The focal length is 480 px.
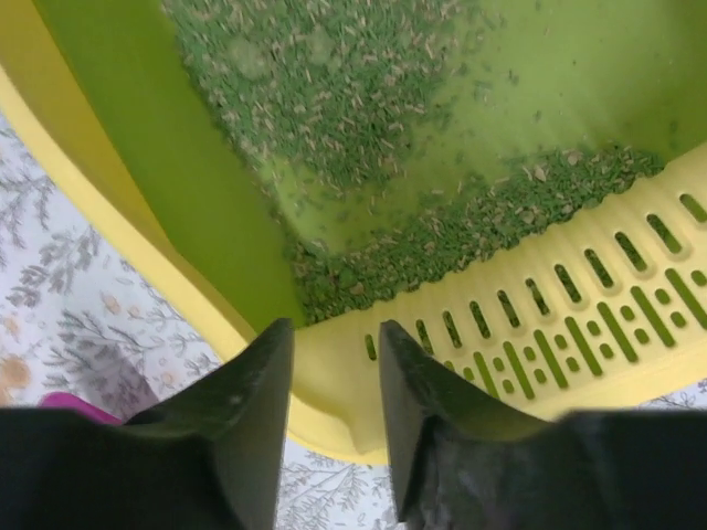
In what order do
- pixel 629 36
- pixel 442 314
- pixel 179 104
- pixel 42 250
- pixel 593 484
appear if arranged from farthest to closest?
pixel 42 250 → pixel 179 104 → pixel 629 36 → pixel 442 314 → pixel 593 484

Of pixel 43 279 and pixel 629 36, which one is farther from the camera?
pixel 43 279

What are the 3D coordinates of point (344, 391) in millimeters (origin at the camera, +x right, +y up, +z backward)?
(-4, -55, -209)

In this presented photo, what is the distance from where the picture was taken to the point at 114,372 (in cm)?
35.4

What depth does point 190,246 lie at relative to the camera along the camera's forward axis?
0.242 meters

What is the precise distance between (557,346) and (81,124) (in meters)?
0.203

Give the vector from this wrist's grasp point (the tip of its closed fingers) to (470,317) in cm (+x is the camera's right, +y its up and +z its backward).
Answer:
(5.3, -0.1, -4.8)

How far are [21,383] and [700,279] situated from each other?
0.453 meters

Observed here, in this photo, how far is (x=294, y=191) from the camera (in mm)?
287

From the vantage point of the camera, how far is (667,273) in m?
0.170

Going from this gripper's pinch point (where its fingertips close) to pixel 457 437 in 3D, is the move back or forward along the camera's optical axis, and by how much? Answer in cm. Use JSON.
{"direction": "back", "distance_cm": 9.2}

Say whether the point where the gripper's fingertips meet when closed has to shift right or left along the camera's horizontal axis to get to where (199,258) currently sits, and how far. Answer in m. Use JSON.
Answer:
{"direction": "left", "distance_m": 0.074}

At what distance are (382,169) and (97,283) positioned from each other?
22.2 centimetres

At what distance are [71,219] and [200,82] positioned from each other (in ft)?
0.466

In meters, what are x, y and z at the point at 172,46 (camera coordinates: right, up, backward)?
(-0.107, 0.129, -0.278)

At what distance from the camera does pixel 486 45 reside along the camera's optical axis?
0.813 feet

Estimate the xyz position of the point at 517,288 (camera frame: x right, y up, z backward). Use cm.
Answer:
(6.5, -0.9, -19.1)

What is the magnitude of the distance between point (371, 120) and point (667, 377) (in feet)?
0.598

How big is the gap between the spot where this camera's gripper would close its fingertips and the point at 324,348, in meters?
0.069

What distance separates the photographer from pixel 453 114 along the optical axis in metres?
0.258

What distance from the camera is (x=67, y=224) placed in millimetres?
331

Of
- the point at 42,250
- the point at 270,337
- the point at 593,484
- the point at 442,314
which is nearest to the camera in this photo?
the point at 593,484

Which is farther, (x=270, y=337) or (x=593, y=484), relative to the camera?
(x=270, y=337)

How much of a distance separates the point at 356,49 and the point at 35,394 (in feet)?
1.187

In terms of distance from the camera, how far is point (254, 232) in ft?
0.934

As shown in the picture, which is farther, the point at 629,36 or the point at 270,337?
the point at 629,36

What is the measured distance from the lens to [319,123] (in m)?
0.268
